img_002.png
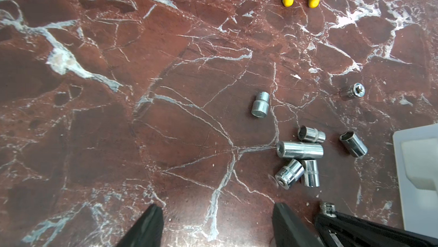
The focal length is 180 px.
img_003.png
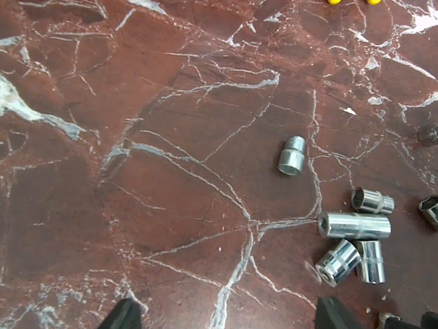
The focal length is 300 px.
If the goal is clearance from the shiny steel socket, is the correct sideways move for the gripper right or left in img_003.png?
Left.
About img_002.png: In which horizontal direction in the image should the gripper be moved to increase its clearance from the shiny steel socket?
Left.
